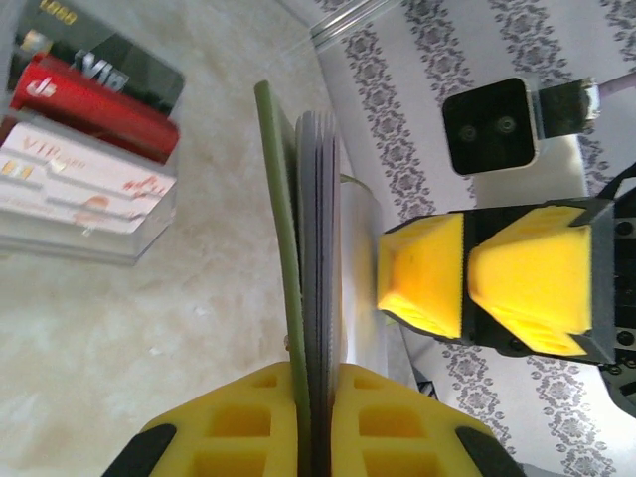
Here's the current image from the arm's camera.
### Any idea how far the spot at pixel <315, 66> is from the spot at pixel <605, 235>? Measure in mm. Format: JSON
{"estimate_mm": 689}

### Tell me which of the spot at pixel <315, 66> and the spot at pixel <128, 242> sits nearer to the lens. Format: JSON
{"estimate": "spot at pixel <128, 242>"}

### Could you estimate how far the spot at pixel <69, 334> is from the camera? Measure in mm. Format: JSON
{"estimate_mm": 222}

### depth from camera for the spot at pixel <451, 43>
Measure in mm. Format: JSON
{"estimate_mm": 708}

